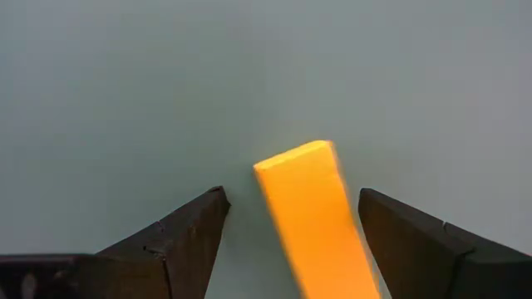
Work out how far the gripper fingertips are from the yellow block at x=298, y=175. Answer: Approx. 0.019 meters.
